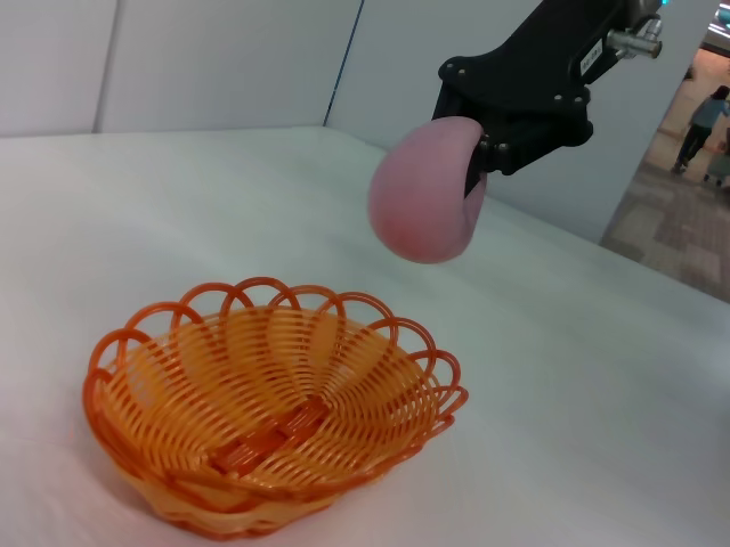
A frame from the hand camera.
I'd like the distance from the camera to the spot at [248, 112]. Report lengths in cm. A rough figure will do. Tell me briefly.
Maybe 74 cm.

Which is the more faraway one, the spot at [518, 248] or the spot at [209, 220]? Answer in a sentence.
The spot at [518, 248] sits farther back.

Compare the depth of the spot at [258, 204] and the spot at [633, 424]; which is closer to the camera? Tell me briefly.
the spot at [633, 424]

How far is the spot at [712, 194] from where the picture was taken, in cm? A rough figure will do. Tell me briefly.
330 cm from the camera.

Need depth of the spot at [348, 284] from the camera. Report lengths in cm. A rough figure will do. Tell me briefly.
Roughly 49 cm.

